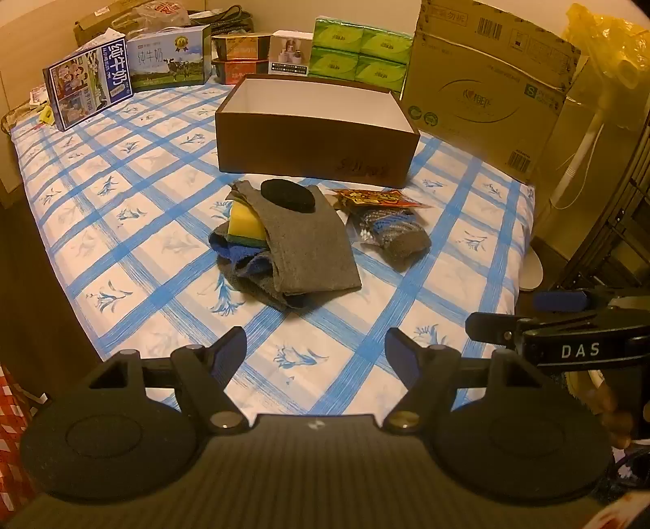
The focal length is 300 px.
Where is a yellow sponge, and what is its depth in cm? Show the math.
Location: (247, 230)
Edges: (246, 245), (251, 208)
Apparent span = √((251 - 246)² + (245 - 208)²) = 37 px
Real span ≈ 4.4 cm
Distance = focal length · real span / apparent span = 300 · 4.4 / 37 = 35.7 cm
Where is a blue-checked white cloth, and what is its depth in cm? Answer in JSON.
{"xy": [127, 191], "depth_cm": 45.9}
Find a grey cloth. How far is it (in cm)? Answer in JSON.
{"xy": [310, 247], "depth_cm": 35.2}
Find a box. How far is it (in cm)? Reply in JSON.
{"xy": [289, 125], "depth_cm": 44.8}
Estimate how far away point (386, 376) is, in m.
0.31
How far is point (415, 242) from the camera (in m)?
0.41
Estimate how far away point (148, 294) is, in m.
0.34
